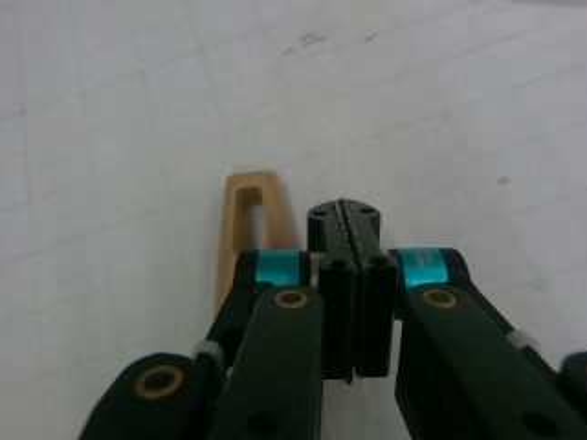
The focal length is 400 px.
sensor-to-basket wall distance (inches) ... Not found.
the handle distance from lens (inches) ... 4.9
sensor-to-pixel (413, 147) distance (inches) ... 4.9
